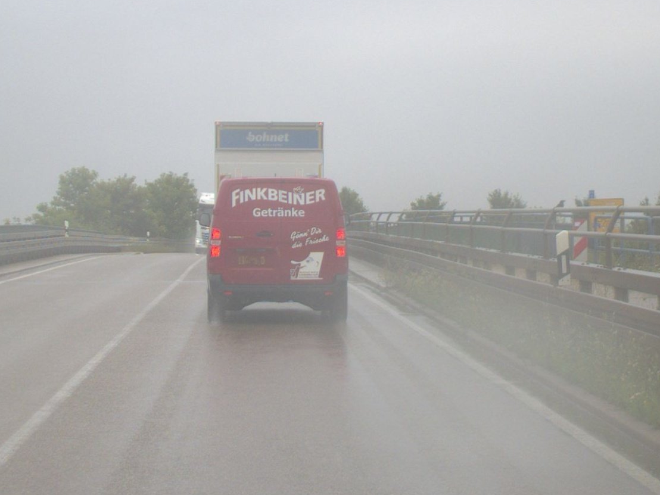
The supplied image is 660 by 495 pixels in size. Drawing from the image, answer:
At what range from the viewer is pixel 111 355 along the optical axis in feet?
66.1

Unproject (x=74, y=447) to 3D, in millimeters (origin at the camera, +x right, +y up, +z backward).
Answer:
(-1604, -1248, -12808)

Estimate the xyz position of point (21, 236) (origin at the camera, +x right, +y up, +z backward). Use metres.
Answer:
(-8.19, 0.30, -54.10)

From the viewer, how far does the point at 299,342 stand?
22565mm

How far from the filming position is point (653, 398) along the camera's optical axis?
13.8 metres

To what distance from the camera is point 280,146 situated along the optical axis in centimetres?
4691

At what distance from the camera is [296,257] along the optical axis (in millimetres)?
25687

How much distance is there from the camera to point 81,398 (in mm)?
15816

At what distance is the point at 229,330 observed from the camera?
25095mm

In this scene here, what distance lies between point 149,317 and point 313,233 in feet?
9.62

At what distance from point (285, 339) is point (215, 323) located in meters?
0.92

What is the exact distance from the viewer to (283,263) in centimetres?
2582

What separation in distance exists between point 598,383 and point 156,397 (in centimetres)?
348

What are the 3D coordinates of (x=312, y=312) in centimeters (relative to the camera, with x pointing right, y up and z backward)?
(-22, -82, -2584)

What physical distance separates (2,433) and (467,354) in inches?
323

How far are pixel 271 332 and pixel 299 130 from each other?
2171cm

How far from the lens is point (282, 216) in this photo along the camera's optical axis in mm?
25576
